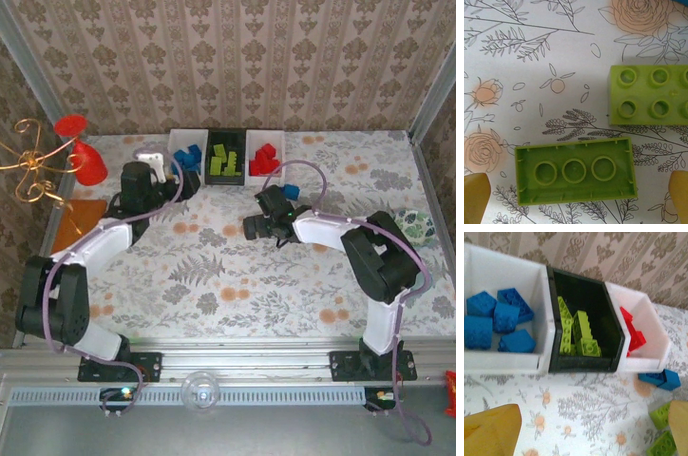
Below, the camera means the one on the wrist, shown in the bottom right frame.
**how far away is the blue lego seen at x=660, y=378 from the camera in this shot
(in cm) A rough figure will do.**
38 cm

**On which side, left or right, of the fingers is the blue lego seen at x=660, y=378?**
Right

